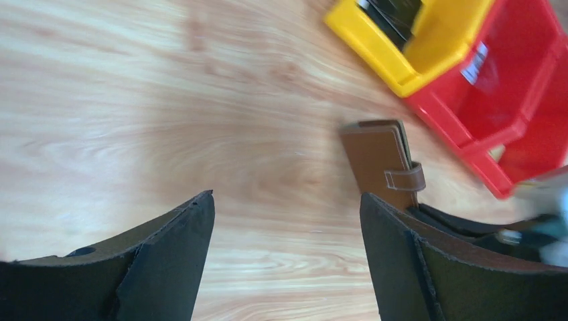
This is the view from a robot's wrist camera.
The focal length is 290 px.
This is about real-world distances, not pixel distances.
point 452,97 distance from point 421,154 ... 3.5 inches
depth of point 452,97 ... 14.9 inches
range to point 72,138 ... 8.5 inches
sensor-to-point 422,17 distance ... 13.4 inches
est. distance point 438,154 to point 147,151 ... 13.8 inches
